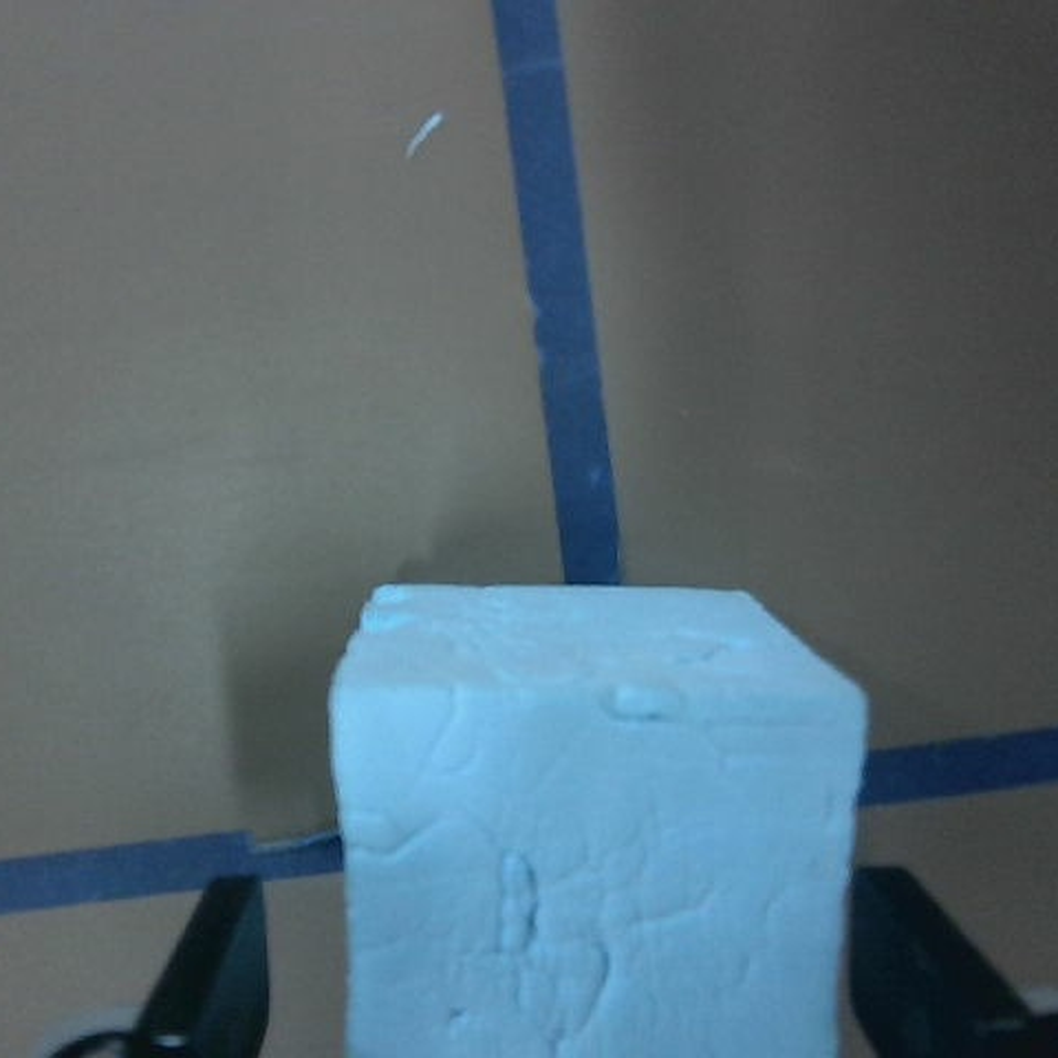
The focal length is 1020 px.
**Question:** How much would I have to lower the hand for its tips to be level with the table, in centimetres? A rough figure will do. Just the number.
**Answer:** 2

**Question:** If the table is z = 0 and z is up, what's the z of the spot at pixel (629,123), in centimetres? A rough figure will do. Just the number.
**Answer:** 0

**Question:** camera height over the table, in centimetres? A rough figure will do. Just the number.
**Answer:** 17

